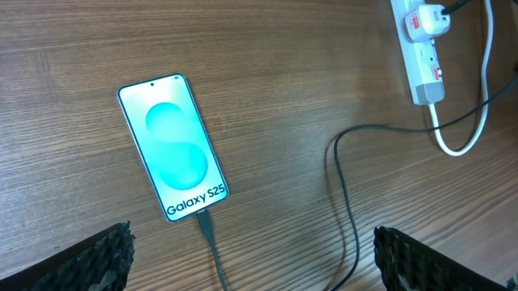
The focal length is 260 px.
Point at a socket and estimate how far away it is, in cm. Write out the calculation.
Position in the image: (419, 52)
Opposite edges: (402, 54), (433, 46)
Apparent size = sqrt((433 - 402)^2 + (54 - 46)^2) = 32 px
Physical size: about 5.2 cm
Depth = focal length * physical size / apparent size = 260 * 5.2 / 32 = 42.2 cm
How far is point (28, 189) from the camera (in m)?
0.23
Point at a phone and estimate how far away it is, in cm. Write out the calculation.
Position in the image: (157, 100)
Opposite edges: (149, 81), (199, 210)
Apparent size = sqrt((199 - 149)^2 + (210 - 81)^2) = 138 px
Physical size: about 14.4 cm
Depth = focal length * physical size / apparent size = 260 * 14.4 / 138 = 27.1 cm
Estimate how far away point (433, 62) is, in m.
0.43
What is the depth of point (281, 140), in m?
0.33
